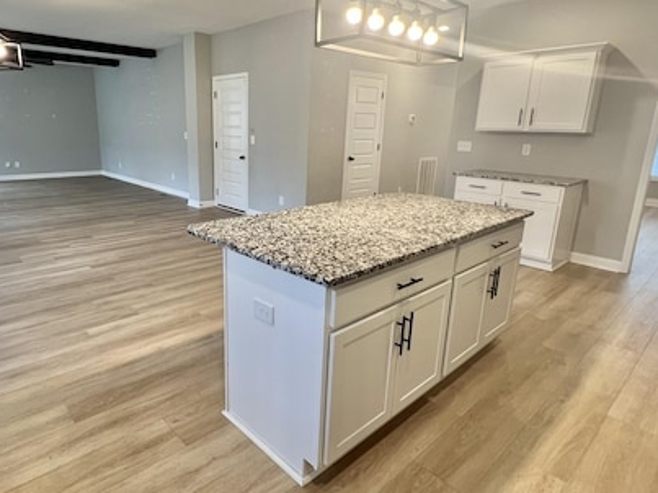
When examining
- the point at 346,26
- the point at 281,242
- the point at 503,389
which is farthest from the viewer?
the point at 503,389

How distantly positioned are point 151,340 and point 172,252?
6.42 ft

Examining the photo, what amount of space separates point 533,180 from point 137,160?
7.55 metres

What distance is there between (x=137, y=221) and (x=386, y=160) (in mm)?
3683

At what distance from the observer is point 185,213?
6.39 metres

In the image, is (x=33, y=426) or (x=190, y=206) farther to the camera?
(x=190, y=206)

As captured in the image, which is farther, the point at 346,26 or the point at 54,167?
the point at 54,167

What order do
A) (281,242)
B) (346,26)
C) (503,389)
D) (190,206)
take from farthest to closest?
(190,206)
(503,389)
(346,26)
(281,242)

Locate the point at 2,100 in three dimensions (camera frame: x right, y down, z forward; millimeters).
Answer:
(-6972, -3117, 8243)

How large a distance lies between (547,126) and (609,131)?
20.8 inches

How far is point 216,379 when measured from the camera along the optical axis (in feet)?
7.75

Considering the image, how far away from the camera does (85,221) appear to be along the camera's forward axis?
561cm

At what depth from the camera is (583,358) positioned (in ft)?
9.53

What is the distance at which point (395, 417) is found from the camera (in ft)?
7.21

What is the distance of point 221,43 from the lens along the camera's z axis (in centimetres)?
618

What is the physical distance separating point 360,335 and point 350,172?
447cm

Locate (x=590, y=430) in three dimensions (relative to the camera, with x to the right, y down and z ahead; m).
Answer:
(1.23, 0.88, 2.26)

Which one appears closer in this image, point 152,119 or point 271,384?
point 271,384

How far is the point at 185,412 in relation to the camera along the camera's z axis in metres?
2.09

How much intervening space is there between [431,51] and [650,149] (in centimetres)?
298

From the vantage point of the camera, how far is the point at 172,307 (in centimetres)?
316

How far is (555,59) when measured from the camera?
437 cm

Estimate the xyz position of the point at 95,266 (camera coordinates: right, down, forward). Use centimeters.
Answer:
(-227, 19, 389)
